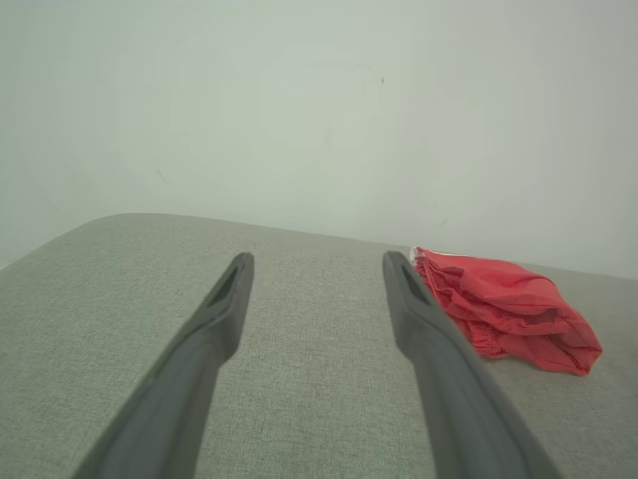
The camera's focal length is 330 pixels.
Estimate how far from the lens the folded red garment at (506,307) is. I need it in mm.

About 269 millimetres

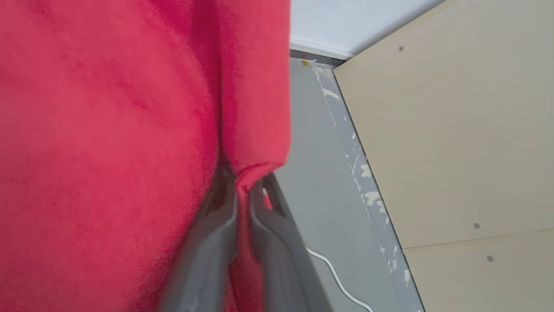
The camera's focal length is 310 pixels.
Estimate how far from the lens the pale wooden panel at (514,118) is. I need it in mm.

About 632 millimetres

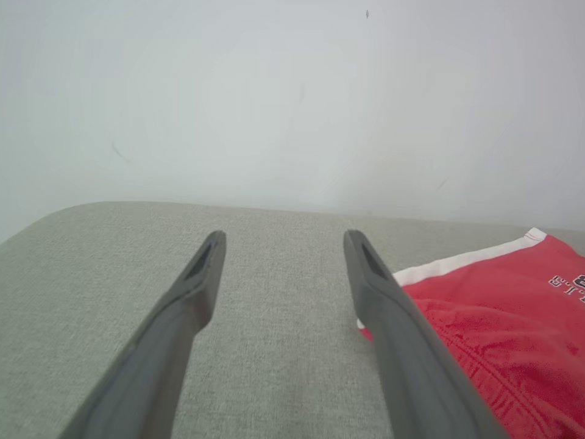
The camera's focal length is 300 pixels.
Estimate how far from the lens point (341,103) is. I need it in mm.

About 472 millimetres

